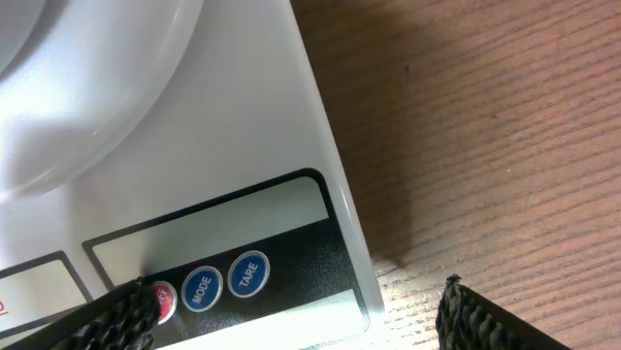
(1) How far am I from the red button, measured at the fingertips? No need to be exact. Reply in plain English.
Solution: I estimate 38 mm.
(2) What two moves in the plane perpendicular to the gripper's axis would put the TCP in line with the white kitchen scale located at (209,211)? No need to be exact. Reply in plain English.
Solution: Move 23 mm to the left and 27 mm up to align with the white kitchen scale.
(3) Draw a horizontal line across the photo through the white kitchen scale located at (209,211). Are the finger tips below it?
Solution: Yes.
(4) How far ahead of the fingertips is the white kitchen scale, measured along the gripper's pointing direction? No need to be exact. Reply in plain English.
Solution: Close to 7 mm.
